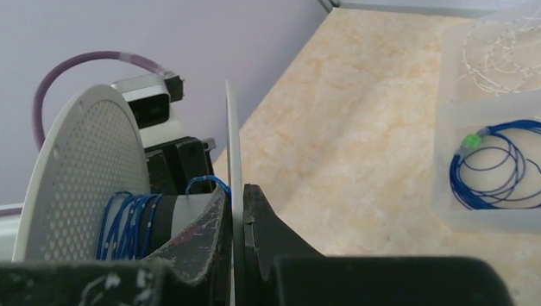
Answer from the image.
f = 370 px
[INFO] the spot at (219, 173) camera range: 33.5 inches
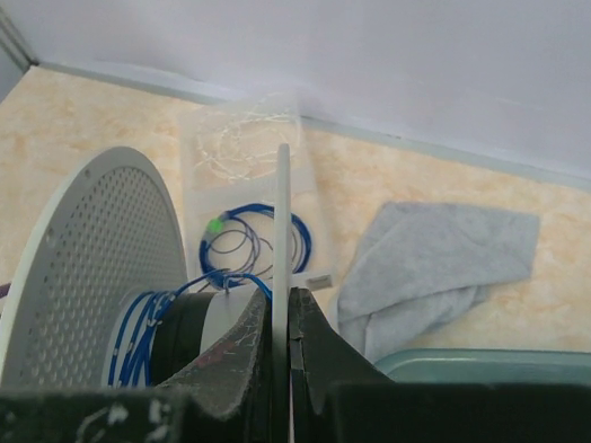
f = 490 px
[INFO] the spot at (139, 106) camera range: 31.6 inches
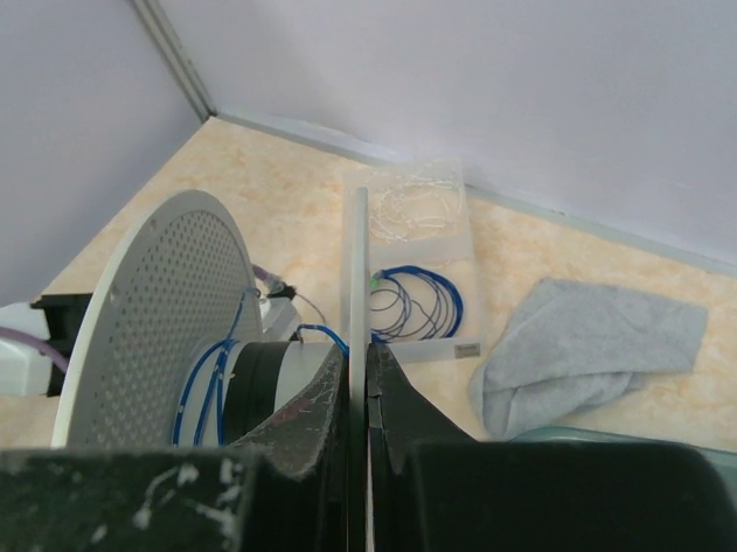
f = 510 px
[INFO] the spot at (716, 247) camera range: 24.4 inches
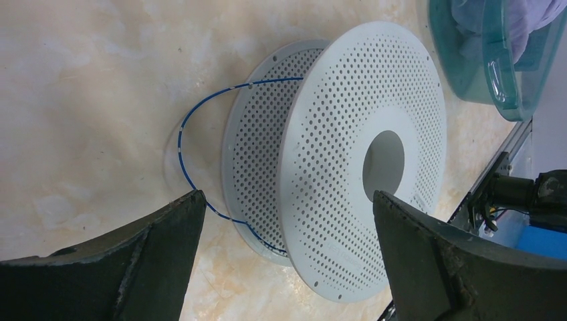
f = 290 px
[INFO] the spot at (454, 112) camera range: 17.1 inches
